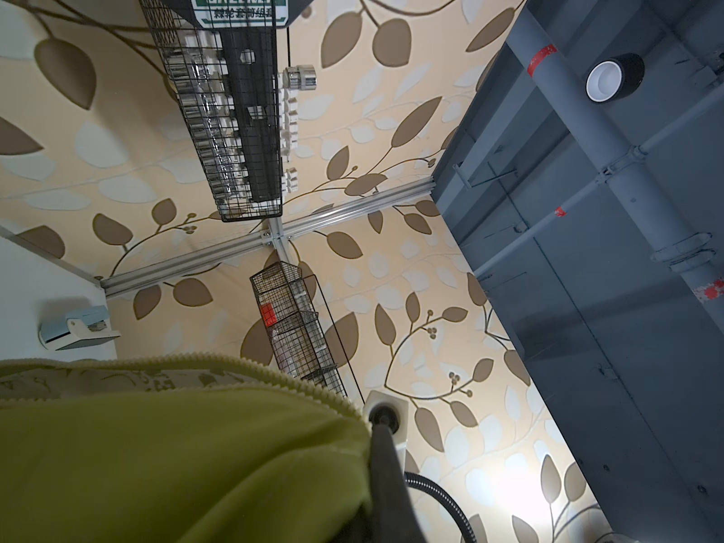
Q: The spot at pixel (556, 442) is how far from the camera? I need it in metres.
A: Roughly 0.803m from the viewpoint.
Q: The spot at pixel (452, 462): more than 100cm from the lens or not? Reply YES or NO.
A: NO
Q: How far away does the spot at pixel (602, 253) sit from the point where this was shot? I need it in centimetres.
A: Approximately 251.2cm.
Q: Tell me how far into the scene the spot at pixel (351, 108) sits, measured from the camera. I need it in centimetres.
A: 60.2cm or so.
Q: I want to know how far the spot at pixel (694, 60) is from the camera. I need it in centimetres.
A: It's roughly 164.6cm from the lens.
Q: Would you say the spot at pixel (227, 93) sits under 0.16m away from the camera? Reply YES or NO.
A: NO
